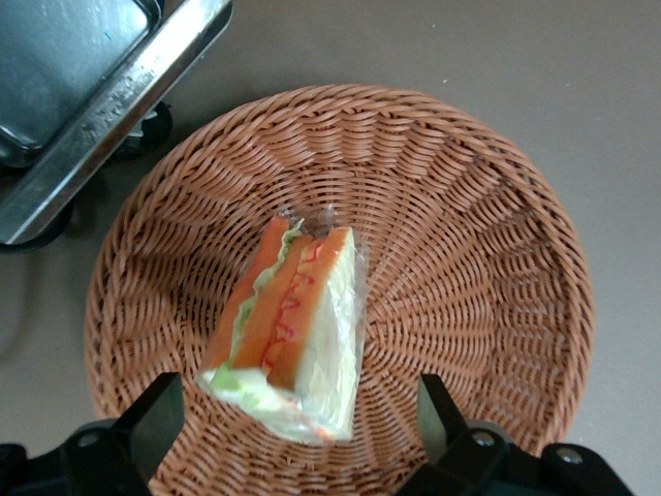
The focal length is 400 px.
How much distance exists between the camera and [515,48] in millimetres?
272

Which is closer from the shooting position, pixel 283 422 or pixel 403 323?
pixel 283 422

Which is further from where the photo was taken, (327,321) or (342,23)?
(342,23)

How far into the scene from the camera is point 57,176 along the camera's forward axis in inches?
7.18

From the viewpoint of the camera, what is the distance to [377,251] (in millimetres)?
261

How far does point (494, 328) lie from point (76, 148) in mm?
268

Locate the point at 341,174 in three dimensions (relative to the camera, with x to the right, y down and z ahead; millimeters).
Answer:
(5, -51, 258)

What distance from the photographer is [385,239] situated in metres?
0.263

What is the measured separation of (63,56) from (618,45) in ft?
1.139

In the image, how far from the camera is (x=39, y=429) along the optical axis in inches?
10.85

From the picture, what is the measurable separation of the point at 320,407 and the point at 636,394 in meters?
0.285

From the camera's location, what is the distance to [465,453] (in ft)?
0.327

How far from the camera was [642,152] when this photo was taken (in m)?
0.289

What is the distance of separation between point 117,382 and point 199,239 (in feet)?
0.313

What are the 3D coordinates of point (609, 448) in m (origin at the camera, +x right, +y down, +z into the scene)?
(0.220, 0.156, 0.317)

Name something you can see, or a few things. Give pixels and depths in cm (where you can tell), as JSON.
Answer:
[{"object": "basket", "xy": [475, 258], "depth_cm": 27.0}, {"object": "metal container", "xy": [99, 89]}, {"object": "sandwich", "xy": [293, 326], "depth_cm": 16.6}]

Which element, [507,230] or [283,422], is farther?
[507,230]

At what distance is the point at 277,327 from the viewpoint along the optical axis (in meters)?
0.166
